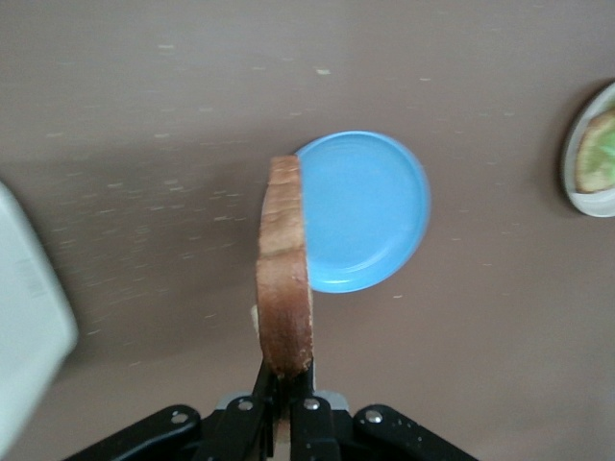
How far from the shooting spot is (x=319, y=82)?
0.394 metres

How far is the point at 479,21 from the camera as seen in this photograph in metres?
0.416

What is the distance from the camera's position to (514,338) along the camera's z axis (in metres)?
0.622

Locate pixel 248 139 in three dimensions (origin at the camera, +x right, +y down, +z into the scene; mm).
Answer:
(-67, -101, 396)

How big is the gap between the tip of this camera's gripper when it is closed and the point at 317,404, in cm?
5.0

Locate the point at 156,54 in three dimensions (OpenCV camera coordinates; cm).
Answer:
(-14.5, -16.9, 34.7)

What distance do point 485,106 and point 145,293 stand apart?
0.465 metres

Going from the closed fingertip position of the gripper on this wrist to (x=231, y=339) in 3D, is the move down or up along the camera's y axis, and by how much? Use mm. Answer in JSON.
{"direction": "down", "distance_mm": 73}

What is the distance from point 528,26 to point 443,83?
4.78 inches

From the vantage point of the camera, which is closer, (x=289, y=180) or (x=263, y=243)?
(x=263, y=243)

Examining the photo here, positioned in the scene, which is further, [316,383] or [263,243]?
[316,383]

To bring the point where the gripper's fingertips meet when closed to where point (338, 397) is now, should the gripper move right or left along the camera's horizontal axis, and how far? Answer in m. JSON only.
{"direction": "right", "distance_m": 0.020}

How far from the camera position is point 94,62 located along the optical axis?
336 mm

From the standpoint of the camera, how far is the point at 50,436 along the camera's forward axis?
460 millimetres

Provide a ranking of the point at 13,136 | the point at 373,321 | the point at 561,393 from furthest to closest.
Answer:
the point at 561,393
the point at 373,321
the point at 13,136

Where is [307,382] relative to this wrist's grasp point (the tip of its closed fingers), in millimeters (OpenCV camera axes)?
(9, -9, -30)

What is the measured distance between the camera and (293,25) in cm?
36.9

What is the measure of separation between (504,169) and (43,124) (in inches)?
20.87

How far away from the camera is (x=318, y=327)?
1.669ft

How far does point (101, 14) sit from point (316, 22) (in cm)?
19.8

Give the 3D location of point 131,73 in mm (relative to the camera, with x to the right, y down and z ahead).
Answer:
(-169, -152, 347)

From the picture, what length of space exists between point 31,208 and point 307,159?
0.928ft

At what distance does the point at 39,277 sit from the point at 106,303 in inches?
2.99

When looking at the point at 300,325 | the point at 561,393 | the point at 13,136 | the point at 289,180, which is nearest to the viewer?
the point at 300,325

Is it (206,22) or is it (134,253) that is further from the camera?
(134,253)

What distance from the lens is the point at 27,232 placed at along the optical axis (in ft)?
1.182

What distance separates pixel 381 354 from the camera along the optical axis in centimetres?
55.7
